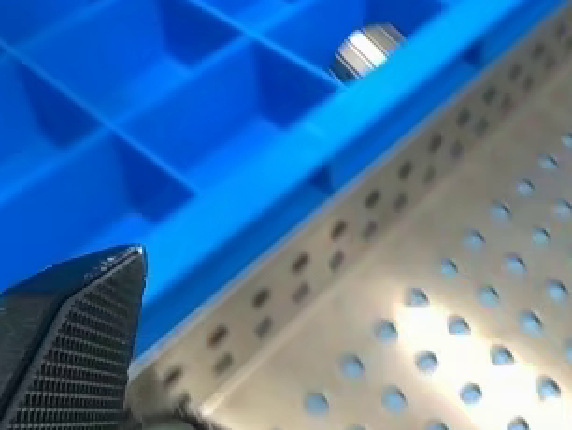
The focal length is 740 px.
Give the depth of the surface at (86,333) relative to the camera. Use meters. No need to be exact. roughly 0.08 meters
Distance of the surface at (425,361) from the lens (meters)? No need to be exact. roughly 0.22 meters
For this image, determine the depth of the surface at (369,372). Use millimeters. roughly 215 millimeters
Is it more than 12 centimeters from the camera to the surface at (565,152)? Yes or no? yes
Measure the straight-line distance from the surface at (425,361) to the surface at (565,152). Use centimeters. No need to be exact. roughly 10 centimeters
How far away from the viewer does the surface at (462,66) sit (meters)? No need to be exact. roughly 0.23 meters
